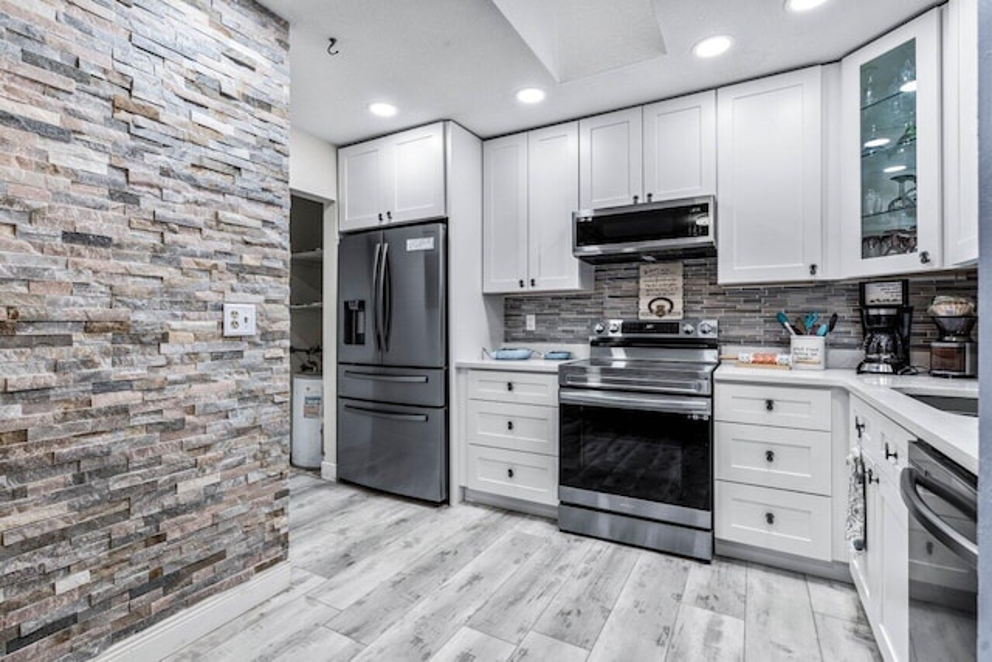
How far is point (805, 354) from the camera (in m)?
2.484
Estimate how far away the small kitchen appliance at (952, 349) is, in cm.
207.2
